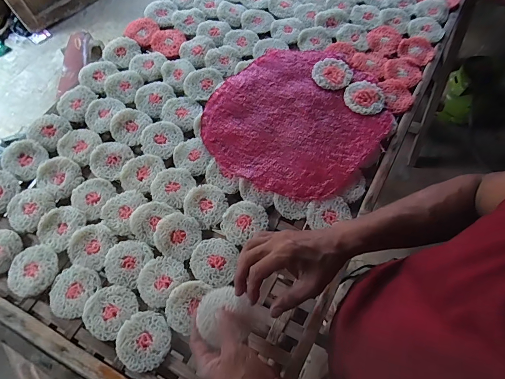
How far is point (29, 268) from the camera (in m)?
0.514
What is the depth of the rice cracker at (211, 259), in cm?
52.2
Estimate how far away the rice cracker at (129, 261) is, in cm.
52.2
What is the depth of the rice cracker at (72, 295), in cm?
50.4
